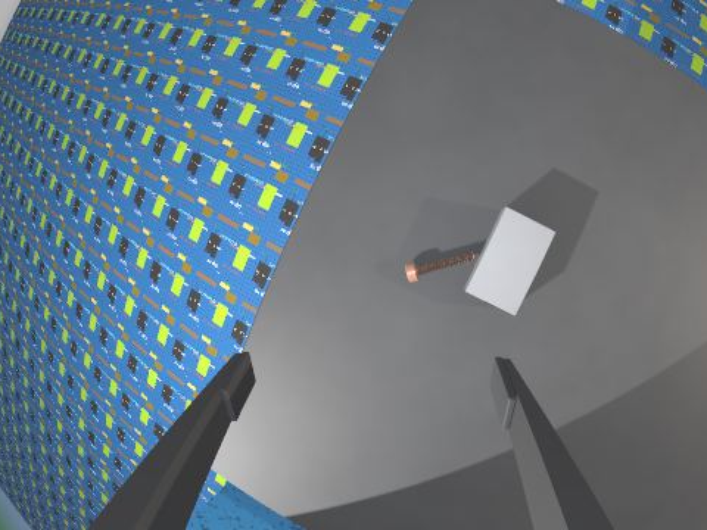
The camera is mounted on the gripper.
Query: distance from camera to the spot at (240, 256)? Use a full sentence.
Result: The spot at (240, 256) appears at a camera distance of 137.5 centimeters.
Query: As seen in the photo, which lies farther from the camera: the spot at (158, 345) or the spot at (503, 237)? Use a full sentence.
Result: Between the spot at (158, 345) and the spot at (503, 237), the object deeper in the scene is the spot at (158, 345).
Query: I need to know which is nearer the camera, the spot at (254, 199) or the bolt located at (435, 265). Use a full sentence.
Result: Of the bolt located at (435, 265) and the spot at (254, 199), the one nearer the lens is the bolt located at (435, 265).
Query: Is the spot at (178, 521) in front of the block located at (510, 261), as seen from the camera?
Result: Yes.
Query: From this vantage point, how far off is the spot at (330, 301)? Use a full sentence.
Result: The estimated depth of the spot at (330, 301) from the camera is 32.5 centimeters.
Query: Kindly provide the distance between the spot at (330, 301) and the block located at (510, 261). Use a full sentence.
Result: Going straight from the spot at (330, 301) to the block located at (510, 261) covers 15.2 centimeters.
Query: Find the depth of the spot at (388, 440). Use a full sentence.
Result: Judging by eye, the spot at (388, 440) is 31.8 centimeters from the camera.
